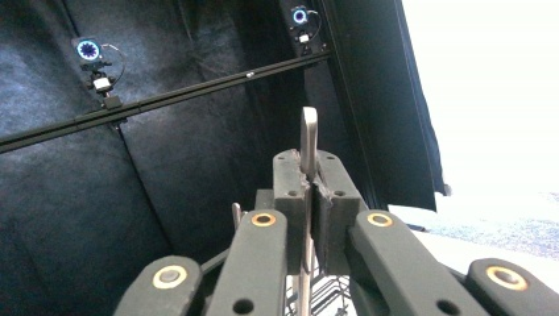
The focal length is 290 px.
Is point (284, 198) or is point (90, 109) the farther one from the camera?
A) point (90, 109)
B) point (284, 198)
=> A) point (90, 109)
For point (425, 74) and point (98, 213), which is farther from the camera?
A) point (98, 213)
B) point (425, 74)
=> B) point (425, 74)
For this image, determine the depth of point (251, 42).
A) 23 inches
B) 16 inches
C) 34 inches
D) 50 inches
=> D) 50 inches
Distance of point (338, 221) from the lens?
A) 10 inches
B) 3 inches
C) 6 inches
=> B) 3 inches
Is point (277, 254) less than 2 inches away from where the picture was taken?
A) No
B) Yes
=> A) No
